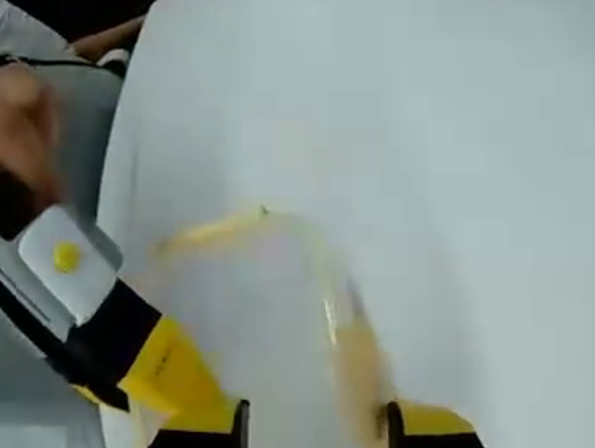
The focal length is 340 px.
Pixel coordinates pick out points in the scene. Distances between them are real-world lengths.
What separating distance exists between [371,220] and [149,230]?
0.183m

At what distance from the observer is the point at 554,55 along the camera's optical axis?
0.218 meters

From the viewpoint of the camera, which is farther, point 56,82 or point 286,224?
point 56,82

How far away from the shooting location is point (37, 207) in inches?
3.70

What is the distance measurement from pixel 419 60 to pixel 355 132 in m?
0.096

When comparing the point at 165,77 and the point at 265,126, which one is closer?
the point at 265,126

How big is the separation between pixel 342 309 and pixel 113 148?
1.036 feet

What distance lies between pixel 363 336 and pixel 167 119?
28.2cm

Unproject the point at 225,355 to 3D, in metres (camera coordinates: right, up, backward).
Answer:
(-0.048, -0.086, -0.208)

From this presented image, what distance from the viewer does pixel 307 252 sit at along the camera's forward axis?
21.8 centimetres

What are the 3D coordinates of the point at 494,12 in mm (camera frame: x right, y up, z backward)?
(197, 225, -257)

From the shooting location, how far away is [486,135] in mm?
210

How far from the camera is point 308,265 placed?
0.214 meters

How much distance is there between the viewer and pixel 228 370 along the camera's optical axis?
20.4 cm

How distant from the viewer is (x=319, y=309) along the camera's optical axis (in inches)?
7.92

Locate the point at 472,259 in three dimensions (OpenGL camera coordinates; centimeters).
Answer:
(10.4, -2.0, -18.3)

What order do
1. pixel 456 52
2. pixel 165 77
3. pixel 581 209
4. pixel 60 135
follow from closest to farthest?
1. pixel 581 209
2. pixel 456 52
3. pixel 60 135
4. pixel 165 77

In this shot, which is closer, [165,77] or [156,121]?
[156,121]

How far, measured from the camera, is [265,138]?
26.6 cm

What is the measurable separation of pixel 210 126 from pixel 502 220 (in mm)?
249

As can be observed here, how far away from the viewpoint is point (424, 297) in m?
0.184

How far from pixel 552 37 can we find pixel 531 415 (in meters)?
0.330

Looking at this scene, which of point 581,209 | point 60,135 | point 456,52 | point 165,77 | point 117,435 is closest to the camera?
point 581,209
